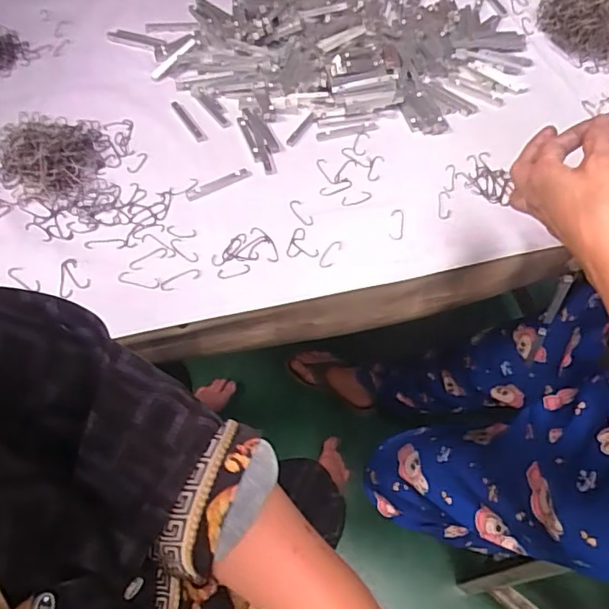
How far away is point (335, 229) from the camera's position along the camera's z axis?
23.82 inches

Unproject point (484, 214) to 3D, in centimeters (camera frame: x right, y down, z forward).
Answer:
(20.3, -10.2, 62.1)

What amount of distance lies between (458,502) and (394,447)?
0.420 ft

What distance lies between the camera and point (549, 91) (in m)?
0.731

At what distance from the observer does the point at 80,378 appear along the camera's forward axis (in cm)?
29.8

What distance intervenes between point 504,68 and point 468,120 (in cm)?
11.7

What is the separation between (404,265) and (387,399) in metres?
0.678

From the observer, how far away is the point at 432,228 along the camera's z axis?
23.74 inches

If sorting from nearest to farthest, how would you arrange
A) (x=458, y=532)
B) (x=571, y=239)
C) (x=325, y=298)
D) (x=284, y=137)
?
(x=571, y=239) → (x=325, y=298) → (x=284, y=137) → (x=458, y=532)

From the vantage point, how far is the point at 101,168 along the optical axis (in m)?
0.649

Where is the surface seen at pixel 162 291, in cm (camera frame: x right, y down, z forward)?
(-14.5, -1.3, 56.2)

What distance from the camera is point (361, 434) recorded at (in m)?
1.273

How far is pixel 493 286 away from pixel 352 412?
0.734 metres

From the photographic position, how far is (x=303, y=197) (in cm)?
62.6

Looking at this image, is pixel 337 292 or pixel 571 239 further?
pixel 337 292

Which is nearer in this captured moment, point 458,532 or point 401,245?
point 401,245

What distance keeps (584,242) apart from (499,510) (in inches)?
15.06

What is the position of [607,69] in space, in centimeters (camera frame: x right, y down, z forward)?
(42.5, -32.9, 77.2)

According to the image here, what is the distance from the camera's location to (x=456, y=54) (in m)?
0.754

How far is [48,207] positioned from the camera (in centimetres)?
62.1

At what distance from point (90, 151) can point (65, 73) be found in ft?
0.610

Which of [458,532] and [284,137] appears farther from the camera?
[458,532]

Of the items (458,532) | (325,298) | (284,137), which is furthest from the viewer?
(458,532)
